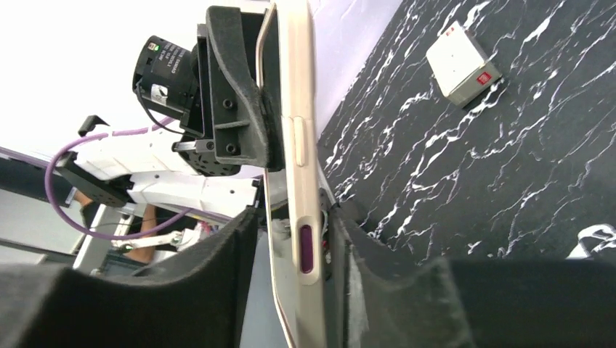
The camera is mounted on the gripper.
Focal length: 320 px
How far off is the small white block from the hand's fingertips?
approximately 33.3 cm

